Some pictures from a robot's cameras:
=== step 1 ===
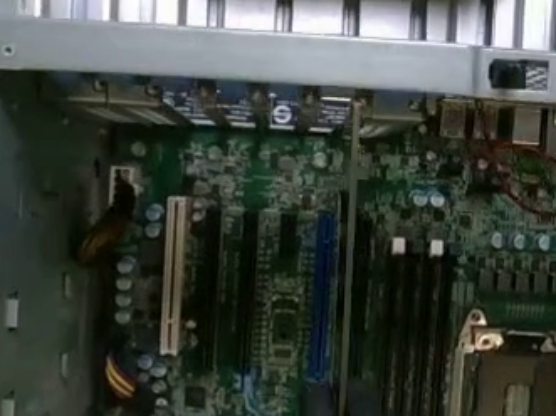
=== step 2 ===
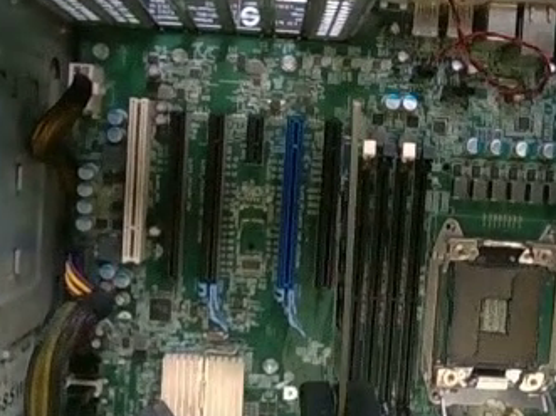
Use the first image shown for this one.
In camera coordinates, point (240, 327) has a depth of 37 cm.
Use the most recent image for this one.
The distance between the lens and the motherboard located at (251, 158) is 36 cm.
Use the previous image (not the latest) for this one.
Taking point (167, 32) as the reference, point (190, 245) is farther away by 15 cm.
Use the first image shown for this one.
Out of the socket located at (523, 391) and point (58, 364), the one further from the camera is the socket located at (523, 391).
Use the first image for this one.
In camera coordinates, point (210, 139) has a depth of 37 cm.
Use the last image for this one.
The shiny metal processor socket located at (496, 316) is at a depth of 37 cm.
